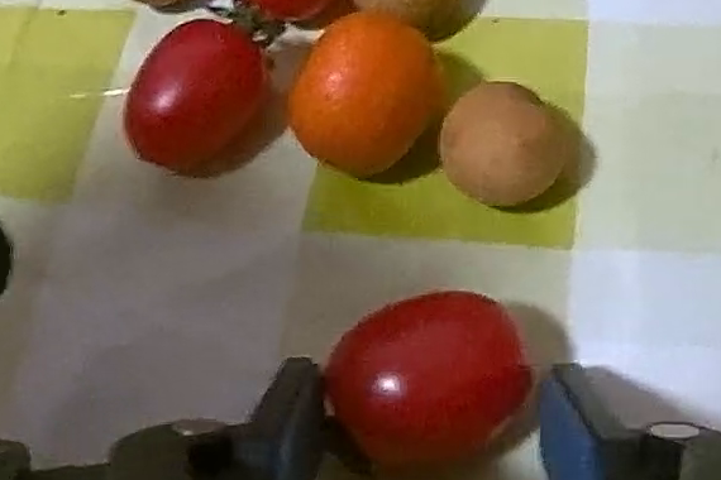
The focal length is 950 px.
Input: Is the red oval tomato located at (197, 90) narrow enough for the jaws at an opening of 0.9 inches? Yes or no?
Output: no
Input: With the wrist camera held in place, toward which side should the red oval tomato located at (197, 90) be moved to centre it horizontally in the image?
Output: right
